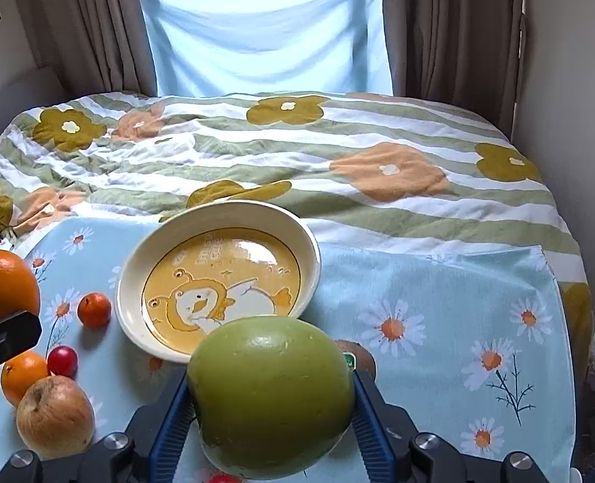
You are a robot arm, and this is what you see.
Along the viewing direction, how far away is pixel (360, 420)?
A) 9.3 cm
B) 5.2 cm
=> A) 9.3 cm
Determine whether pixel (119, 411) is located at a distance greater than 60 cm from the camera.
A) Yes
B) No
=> B) No
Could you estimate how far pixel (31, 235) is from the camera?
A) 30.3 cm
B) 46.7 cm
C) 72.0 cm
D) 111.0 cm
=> C) 72.0 cm
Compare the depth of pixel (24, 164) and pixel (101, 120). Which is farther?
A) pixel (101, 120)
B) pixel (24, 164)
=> A) pixel (101, 120)
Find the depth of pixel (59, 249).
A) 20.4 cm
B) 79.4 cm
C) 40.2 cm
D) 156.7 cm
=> C) 40.2 cm
